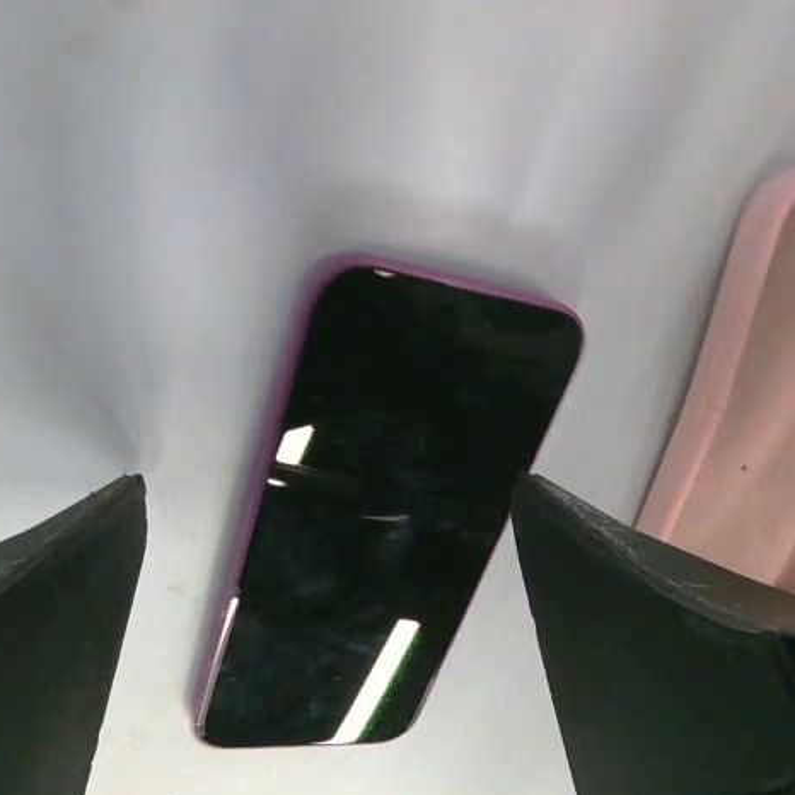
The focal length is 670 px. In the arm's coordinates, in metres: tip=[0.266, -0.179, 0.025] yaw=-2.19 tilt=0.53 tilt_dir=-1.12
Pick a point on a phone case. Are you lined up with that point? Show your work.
Phone case: at (765, 473)
Spot straight below the gripper: (313, 464)
Offset right in the image ≈ 0.142 m
Offset up in the image ≈ -0.024 m
Image right, in the arm's axes = (cos(yaw), sin(yaw)) = (cos(-2.19), sin(-2.19)) = (-0.580, -0.814)
Image up, in the arm's axes = (-sin(yaw), cos(yaw)) = (0.814, -0.580)
Move = offset right × image right + offset up × image up = 0.142 × (-0.580, -0.814) + (-0.024) × (0.814, -0.580) = (-0.102, -0.102) m
Target = tip + move = (0.266, -0.179) + (-0.102, -0.102) = (0.164, -0.281) m
Length of the move = √((-0.102)² + (-0.102)²) = 0.144 m
Lined up (within 0.02 m)? 0.144 ≥ 0.02, so no
